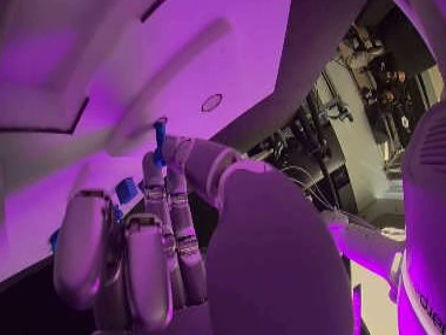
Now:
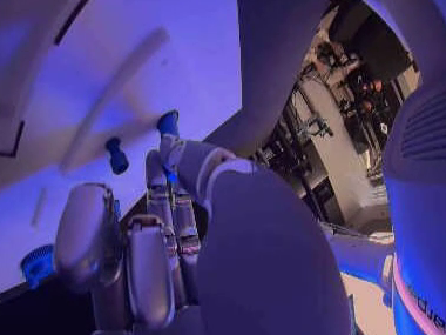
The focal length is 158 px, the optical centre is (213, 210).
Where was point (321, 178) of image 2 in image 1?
[338, 163]
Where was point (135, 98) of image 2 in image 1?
[189, 81]
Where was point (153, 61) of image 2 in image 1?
[210, 48]
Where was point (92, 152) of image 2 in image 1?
[139, 130]
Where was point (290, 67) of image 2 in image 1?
[322, 57]
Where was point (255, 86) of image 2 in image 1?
[288, 73]
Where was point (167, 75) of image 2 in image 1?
[219, 62]
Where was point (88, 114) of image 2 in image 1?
[142, 93]
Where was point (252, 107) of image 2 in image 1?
[281, 90]
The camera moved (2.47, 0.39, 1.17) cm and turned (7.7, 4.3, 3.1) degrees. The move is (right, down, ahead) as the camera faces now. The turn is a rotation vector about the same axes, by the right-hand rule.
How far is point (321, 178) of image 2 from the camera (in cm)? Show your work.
Same point in image 1: (338, 163)
Lens distortion: too large to triangulate
Depth ≈ 126.1 cm
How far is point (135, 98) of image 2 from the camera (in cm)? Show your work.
Same point in image 1: (189, 81)
Lens distortion: too large to triangulate
Depth ≈ 8.8 cm
